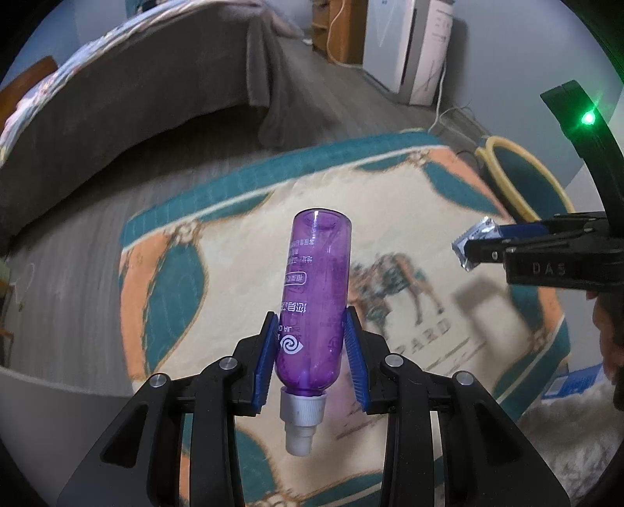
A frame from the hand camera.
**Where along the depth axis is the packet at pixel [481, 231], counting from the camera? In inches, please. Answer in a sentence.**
The distance between the lens and the packet at pixel [481, 231] is 6.7 in.

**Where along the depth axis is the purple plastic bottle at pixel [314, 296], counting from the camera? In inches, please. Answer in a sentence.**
The distance between the lens and the purple plastic bottle at pixel [314, 296] is 4.1 in.

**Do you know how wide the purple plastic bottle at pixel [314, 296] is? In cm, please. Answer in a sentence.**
The real-world width of the purple plastic bottle at pixel [314, 296] is close to 2.9 cm.

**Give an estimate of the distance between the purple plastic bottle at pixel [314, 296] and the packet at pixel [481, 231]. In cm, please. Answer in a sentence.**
The purple plastic bottle at pixel [314, 296] and the packet at pixel [481, 231] sit about 16.6 cm from each other.

